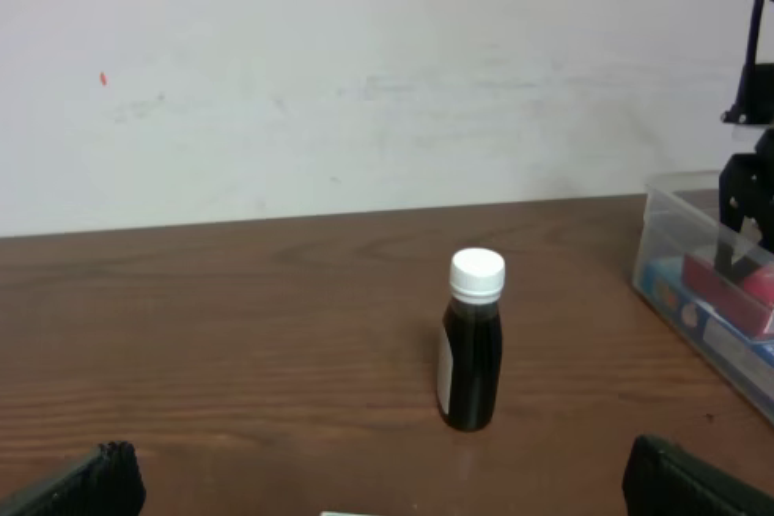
Figure out the distance from the fingertips to the bottle near (x=472, y=332). In inches, please.
8.0

